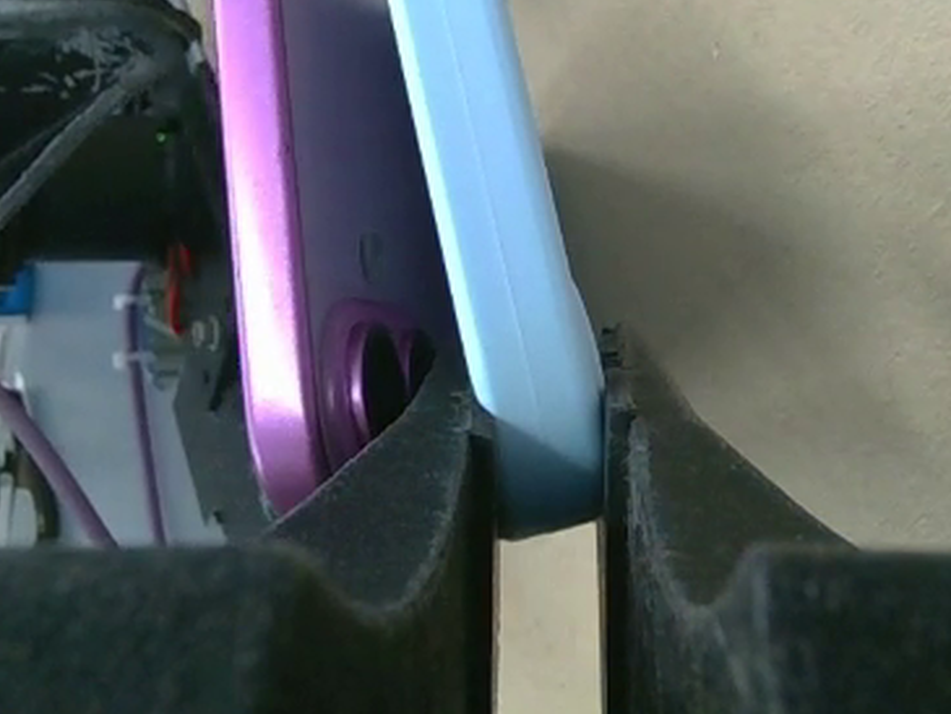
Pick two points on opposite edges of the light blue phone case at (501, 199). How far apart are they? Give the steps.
True span ≈ 1.1 cm
Endpoints: (436, 213), (548, 189)
Span in the image = sqrt((548 - 436)^2 + (213 - 189)^2) = 115 px
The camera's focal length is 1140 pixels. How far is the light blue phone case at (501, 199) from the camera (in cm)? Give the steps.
Depth = focal length * true span / span in the image = 1140 * 1.1 / 115 = 10.9 cm
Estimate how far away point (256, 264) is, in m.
0.111
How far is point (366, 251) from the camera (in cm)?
12.1
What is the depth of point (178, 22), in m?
0.171
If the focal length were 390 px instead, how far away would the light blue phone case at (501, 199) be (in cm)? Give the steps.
Depth = focal length * true span / span in the image = 390 * 1.1 / 115 = 3.7 cm
